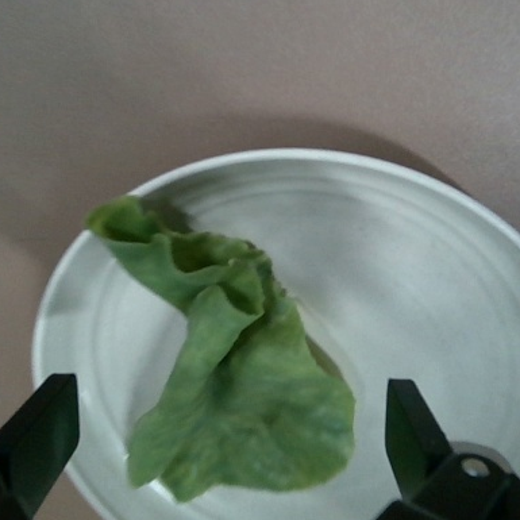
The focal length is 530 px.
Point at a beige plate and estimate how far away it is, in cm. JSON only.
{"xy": [478, 308], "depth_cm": 18.1}
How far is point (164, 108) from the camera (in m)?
0.18
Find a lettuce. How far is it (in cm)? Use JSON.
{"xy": [235, 376], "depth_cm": 17.3}
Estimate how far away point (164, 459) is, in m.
0.18
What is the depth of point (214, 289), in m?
0.16
